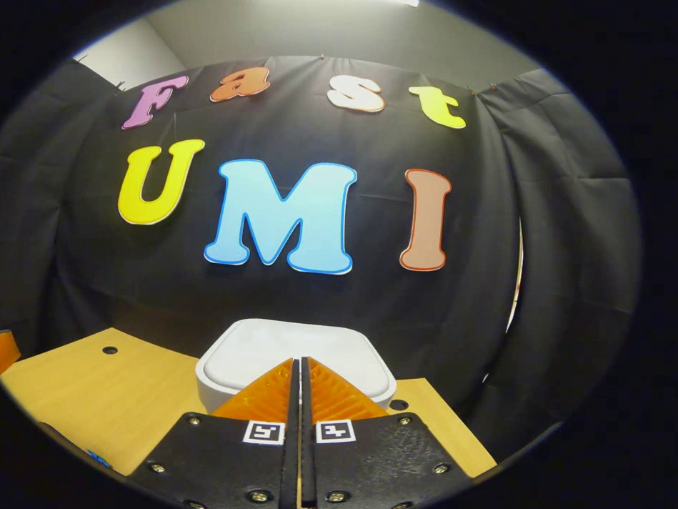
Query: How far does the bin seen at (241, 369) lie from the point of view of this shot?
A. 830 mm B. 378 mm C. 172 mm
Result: C
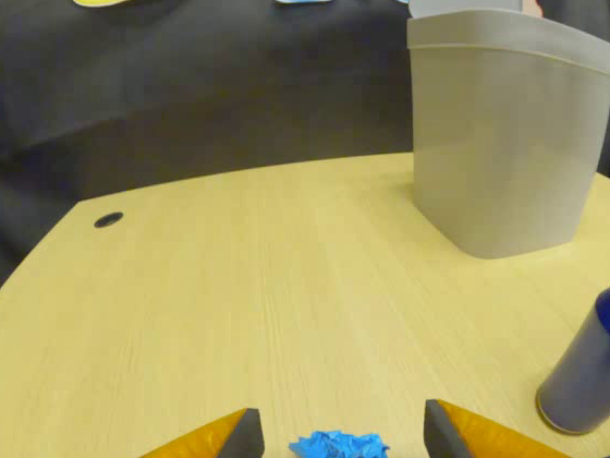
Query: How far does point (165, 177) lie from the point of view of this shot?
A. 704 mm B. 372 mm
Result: A
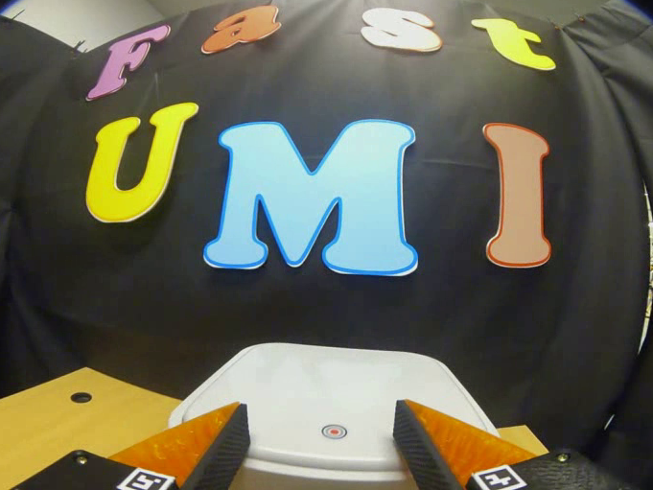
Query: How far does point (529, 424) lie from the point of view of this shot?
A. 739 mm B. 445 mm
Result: B
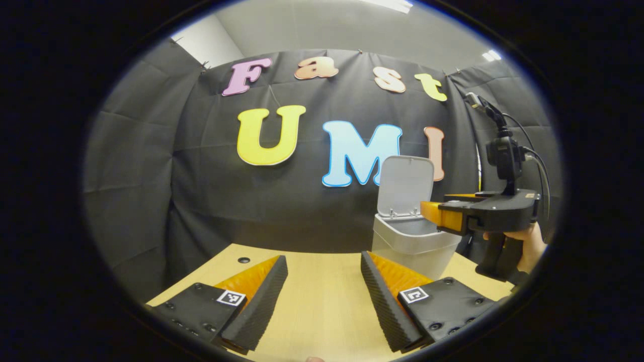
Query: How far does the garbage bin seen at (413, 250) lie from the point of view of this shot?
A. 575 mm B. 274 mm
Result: B
